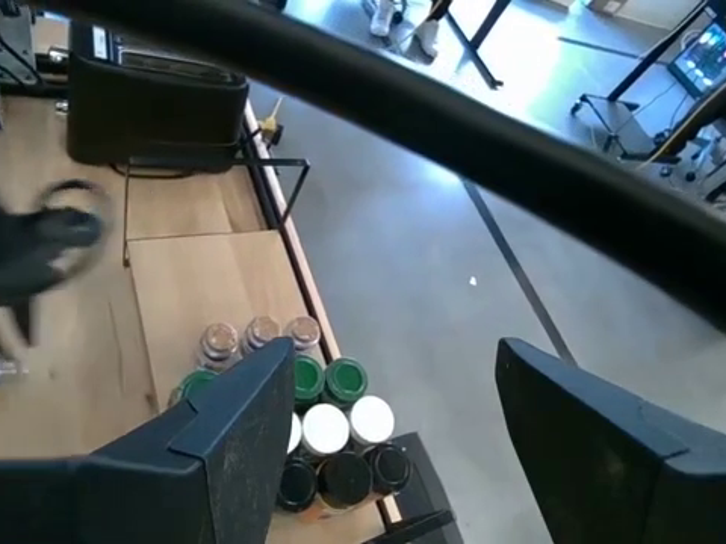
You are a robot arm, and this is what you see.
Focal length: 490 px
Prompt: between point <189, 138> and point <424, 222> which is further from camera
Response: point <424, 222>

Prompt: closer to camera: point <359, 145> or point <6, 65>?
Response: point <6, 65>

Prompt: Point <357, 375> or point <404, 176>, farther from camera?
Response: point <404, 176>

Prompt: How far does the camera sit from point <711, 68>?
Response: 3.22 m

Prompt: Estimate the distance that separates point <359, 145> and point <357, 375>.
Response: 1.91 m

